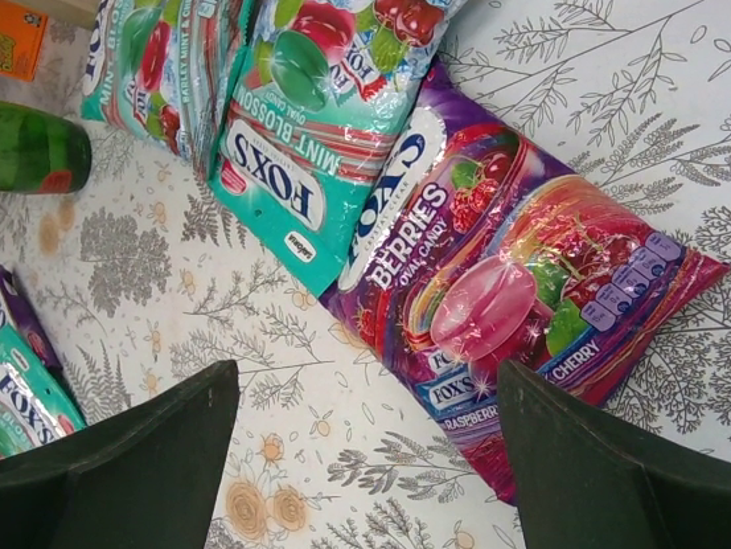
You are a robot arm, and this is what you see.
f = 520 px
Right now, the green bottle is 37.6 centimetres from the gripper tips.
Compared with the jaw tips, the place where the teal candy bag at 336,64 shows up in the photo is higher.
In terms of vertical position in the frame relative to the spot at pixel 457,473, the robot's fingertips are further up.
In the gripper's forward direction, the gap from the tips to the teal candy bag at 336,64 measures 16.0 centimetres.
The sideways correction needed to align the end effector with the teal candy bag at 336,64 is 1.5 centimetres left.
